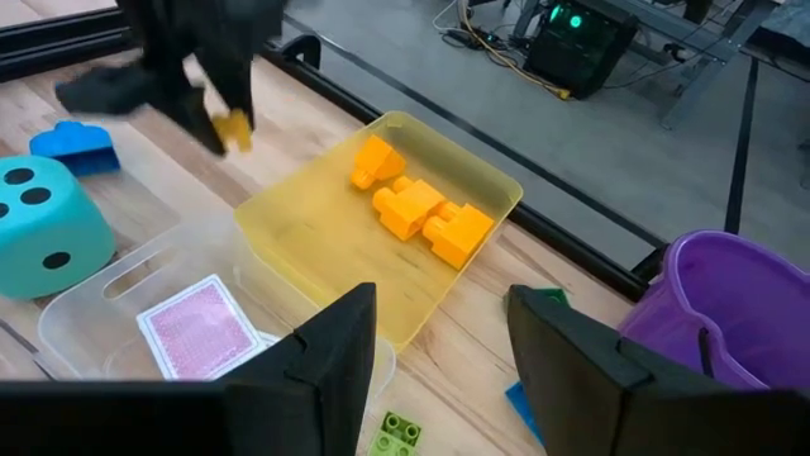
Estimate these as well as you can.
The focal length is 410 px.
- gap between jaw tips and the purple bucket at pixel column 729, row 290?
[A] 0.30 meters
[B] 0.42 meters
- B
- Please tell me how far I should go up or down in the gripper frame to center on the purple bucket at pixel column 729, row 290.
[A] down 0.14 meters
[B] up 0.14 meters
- A
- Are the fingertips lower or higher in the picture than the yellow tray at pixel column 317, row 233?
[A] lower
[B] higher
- A
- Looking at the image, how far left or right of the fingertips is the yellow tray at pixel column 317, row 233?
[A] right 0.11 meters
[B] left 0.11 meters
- B
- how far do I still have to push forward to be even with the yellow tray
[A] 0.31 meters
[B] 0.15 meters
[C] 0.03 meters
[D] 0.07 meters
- A
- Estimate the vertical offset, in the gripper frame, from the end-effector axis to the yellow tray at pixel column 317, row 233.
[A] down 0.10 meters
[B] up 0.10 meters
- A
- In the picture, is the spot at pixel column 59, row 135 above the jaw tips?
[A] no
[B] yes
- B
